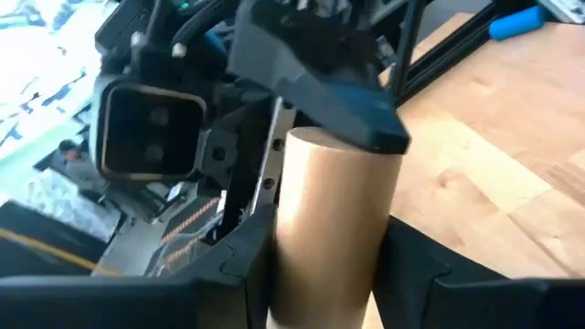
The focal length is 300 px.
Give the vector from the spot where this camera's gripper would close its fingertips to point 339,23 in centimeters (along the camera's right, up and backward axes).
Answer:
(0.8, 7.8, -1.0)

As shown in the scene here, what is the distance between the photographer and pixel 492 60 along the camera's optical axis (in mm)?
446

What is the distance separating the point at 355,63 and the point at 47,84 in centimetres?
566.3

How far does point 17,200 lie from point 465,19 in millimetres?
6419

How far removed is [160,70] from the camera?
141 mm

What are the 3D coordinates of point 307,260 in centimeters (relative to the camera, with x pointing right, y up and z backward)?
(0.3, -2.4, -7.6)

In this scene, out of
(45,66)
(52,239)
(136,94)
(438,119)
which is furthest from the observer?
(52,239)

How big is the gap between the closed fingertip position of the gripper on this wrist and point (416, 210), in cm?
28.2

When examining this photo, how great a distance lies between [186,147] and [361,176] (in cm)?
10.7

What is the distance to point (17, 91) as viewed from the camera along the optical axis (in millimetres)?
4228

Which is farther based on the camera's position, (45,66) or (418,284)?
(45,66)

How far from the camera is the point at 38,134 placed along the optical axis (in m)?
4.53

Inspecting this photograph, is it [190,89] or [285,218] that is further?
[190,89]

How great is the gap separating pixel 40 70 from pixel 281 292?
18.586 ft

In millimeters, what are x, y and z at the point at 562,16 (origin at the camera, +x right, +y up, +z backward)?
(365, 206, -401)

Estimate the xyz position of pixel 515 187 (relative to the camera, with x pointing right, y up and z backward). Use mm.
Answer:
(218, -20, -290)

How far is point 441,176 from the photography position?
363mm

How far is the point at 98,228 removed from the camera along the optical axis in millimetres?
5306

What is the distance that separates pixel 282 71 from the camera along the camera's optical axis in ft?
0.29

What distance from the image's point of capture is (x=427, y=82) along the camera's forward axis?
519mm

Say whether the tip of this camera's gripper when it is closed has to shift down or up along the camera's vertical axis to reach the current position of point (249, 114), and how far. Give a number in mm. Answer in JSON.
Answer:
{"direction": "up", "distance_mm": 44}

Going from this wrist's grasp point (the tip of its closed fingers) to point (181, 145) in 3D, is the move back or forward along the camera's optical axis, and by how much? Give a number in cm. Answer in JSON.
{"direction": "forward", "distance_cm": 3.9}

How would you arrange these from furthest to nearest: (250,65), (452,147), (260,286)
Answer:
(452,147)
(250,65)
(260,286)

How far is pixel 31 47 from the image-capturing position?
4045mm

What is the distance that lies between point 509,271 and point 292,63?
0.27 metres

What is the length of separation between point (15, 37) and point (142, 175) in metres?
5.58
